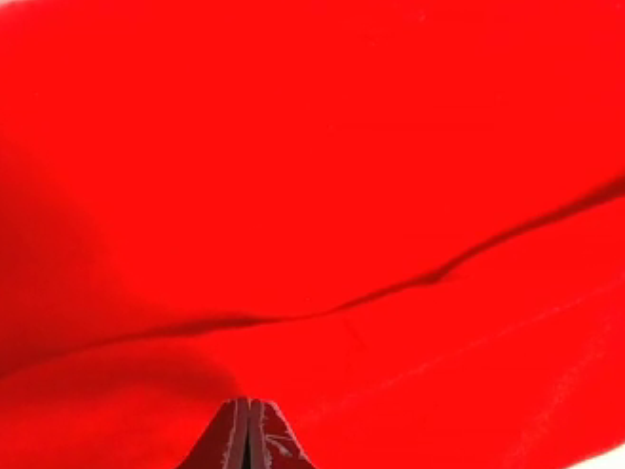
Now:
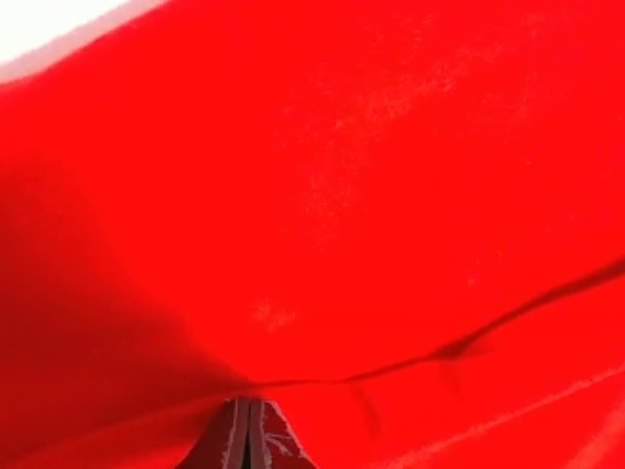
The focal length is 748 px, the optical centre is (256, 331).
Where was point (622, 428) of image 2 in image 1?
[595, 366]
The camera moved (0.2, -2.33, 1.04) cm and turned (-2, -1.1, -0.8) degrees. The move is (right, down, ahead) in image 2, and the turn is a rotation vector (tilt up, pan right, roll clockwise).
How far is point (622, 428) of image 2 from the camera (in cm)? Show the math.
In image 1: (595, 366)
Lens distortion: small
With the camera's turn undone = (595, 366) rotated by (2, 1.1, 0.8) degrees = (612, 345)
Parallax in y = 345 − 428 = -83 px
Pixels from centre = 345 − 331 = 14 px
Depth = (focal length × move down − pixels from centre × move ahead) ÷ parallax = (748 × (-2.33) − 14 × 1.04) ÷ (-83) = (-1742.84 − 14.56) ÷ (-83) = -1757.4 ÷ (-83) = 21.2 cm
